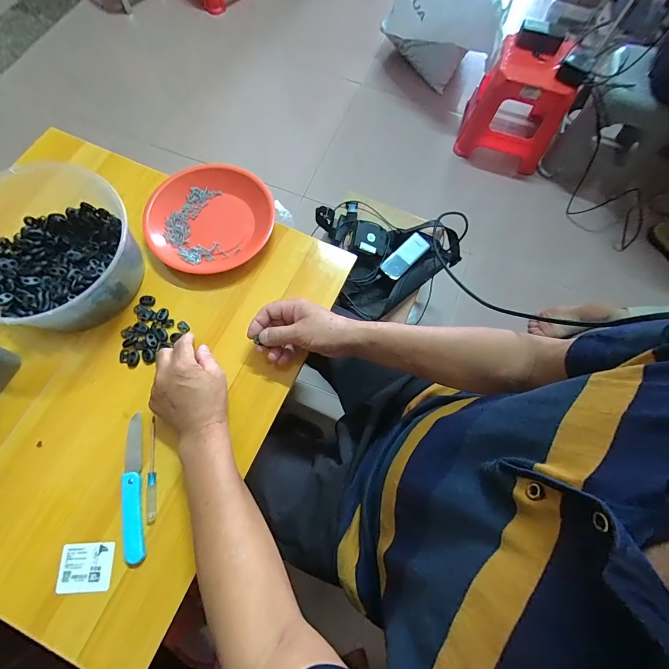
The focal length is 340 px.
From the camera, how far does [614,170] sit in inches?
49.91

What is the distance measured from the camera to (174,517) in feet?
1.364

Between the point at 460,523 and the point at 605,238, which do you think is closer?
the point at 460,523

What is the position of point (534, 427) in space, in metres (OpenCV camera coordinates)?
(0.165, 0.076, 0.282)

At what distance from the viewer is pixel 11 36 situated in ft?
4.881

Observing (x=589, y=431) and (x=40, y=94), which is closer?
(x=589, y=431)

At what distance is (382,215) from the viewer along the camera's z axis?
0.904 m

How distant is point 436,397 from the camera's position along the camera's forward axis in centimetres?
51.4

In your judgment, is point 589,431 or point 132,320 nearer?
point 589,431

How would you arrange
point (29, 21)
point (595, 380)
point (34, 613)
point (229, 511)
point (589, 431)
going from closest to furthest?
point (589, 431)
point (595, 380)
point (229, 511)
point (34, 613)
point (29, 21)

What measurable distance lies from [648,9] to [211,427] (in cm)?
262.5

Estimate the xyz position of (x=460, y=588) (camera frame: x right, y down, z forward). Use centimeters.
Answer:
(8.7, 17.5, 23.7)

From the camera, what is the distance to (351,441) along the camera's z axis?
1.733 feet

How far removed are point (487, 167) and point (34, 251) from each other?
1466 millimetres

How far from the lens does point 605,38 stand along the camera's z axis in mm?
1582

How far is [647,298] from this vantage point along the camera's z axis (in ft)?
4.340

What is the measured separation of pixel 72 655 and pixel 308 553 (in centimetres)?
27.4

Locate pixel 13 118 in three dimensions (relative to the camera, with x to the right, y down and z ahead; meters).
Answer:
(-1.234, -0.830, 1.312)

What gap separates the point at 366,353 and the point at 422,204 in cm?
131.1

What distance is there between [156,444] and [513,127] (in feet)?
5.653

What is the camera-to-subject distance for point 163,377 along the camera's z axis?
0.403 meters

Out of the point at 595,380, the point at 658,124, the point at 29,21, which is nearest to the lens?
the point at 595,380

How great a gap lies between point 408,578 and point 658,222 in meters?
1.575
